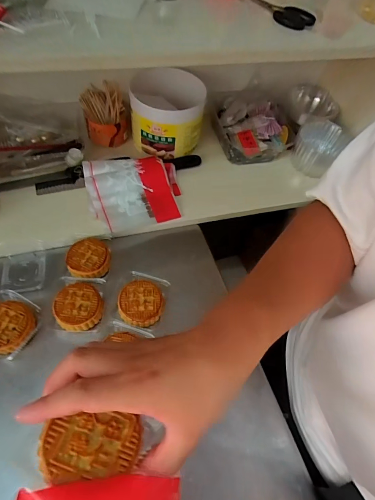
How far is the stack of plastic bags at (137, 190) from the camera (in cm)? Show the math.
Edges: (87, 192), (180, 192)
Physical size ≈ 17.1 cm
Apparent size = 180 - 87 = 93 px
Focal length ≈ 300 px
Distance = focal length × physical size / apparent size = 300 × 17.1 / 93 = 55.2 cm
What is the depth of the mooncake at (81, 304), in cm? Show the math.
Edges: (52, 306), (104, 306)
Physical size ≈ 7.6 cm
Apparent size = 104 - 52 = 52 px
Distance = focal length × physical size / apparent size = 300 × 7.6 / 52 = 43.8 cm
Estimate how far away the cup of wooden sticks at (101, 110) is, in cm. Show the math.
Edges: (104, 80), (120, 145)
Physical size ≈ 13.3 cm
Apparent size = √((120 - 104)² + (145 - 80)²) = 67 px
Distance = focal length × physical size / apparent size = 300 × 13.3 / 67 = 59.6 cm
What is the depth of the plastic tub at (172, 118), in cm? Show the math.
Edges: (167, 67), (167, 158)
Physical size ≈ 18.1 cm
Apparent size = 158 - 67 = 91 px
Distance = focal length × physical size / apparent size = 300 × 18.1 / 91 = 59.7 cm
